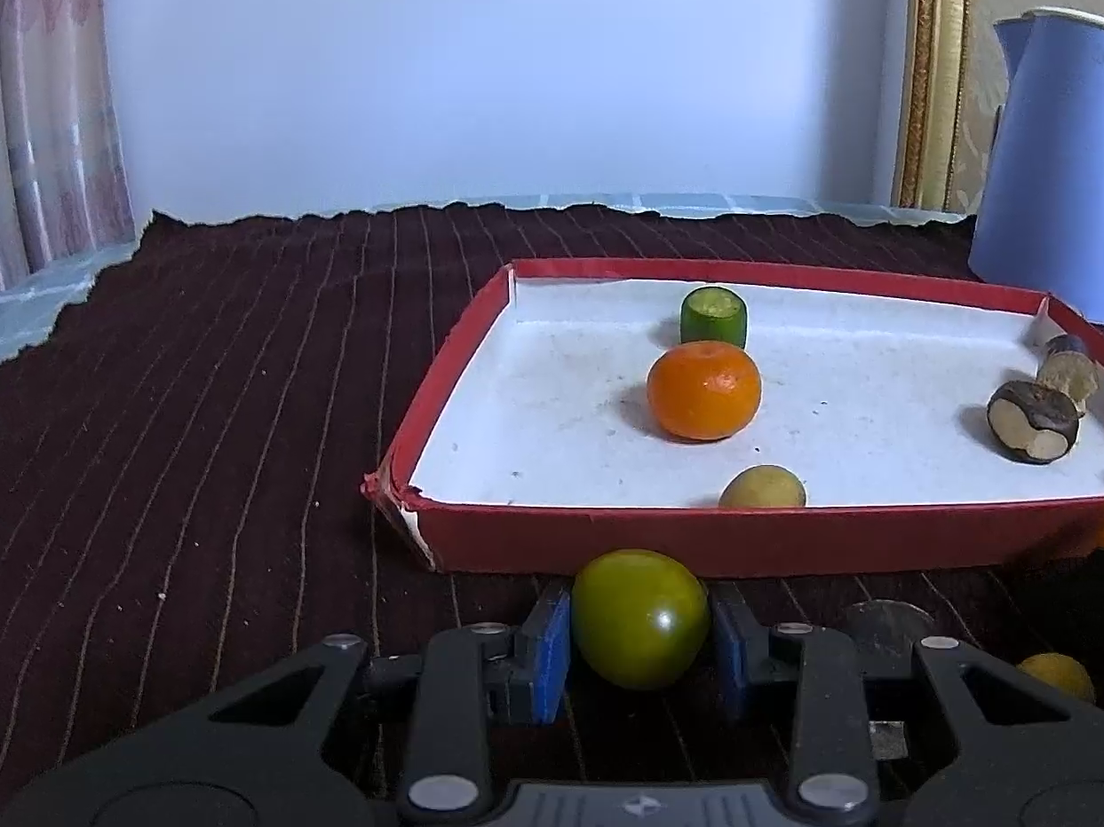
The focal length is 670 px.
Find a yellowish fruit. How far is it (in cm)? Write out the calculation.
Position in the image: (767, 485)
Edge pixels: (726, 487), (803, 486)
Size in pixels = sqrt((803 - 726)^2 + (487 - 486)^2) = 77 px
Real size ≈ 2.4 cm
Depth = focal length * real size / size in pixels = 670 * 2.4 / 77 = 20.9 cm
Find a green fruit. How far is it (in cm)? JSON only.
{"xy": [639, 610], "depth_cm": 13.6}
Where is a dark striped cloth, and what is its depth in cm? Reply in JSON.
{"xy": [155, 518], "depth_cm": 20.4}
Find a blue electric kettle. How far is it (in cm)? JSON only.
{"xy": [1068, 214], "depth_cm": 38.9}
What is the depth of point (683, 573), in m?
0.146
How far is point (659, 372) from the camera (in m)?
0.253
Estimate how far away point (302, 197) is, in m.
0.868
